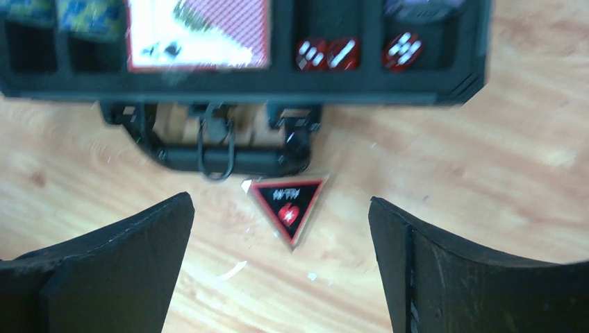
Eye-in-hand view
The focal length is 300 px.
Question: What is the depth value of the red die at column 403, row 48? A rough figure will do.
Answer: The camera is 17 centimetres from the red die at column 403, row 48.

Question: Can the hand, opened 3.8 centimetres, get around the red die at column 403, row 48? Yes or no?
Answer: yes

